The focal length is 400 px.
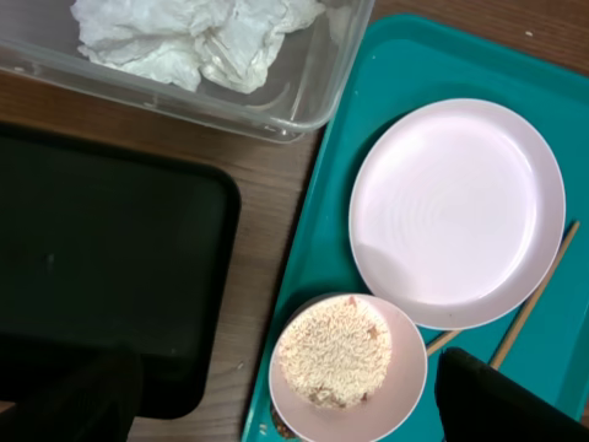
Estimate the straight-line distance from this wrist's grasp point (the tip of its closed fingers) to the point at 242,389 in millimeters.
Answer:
264

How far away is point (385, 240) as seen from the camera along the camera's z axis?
0.329 metres

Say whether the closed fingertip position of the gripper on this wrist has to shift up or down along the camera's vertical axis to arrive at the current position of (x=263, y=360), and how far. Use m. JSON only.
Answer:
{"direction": "down", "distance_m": 0.079}

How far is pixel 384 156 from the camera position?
1.049 ft

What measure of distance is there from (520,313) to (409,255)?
0.123 metres

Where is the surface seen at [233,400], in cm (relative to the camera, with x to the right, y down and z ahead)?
(-5.1, 15.1, 33.3)

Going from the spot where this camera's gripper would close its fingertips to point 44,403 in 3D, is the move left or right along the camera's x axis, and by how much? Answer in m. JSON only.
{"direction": "left", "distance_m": 0.038}

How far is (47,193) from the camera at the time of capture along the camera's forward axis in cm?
29.0

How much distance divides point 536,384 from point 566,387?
0.029m

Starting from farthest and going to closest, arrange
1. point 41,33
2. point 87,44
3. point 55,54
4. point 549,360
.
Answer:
1. point 549,360
2. point 41,33
3. point 87,44
4. point 55,54

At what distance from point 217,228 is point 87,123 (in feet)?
0.404

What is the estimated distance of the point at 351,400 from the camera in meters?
0.327

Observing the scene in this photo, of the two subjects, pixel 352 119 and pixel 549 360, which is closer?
pixel 352 119

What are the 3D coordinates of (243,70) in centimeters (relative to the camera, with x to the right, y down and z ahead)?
(-3.6, -10.7, 28.3)

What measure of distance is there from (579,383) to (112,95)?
473 mm

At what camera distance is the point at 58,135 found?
0.940 feet

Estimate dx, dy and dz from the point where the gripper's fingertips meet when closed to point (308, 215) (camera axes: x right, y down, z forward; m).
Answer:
(0.013, -0.038, 0.219)

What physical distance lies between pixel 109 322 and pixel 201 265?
0.274 feet

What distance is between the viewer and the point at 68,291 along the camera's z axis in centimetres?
30.0

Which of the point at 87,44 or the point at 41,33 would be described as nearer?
the point at 87,44

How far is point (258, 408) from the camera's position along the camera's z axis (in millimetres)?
328

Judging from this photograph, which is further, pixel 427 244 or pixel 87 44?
pixel 427 244

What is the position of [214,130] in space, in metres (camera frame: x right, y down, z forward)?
(-0.062, -0.069, 0.306)

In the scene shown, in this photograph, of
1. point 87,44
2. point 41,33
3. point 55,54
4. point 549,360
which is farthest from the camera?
point 549,360

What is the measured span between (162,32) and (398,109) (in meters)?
0.185

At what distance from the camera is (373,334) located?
329 mm

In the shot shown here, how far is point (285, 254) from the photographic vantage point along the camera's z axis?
0.325 meters
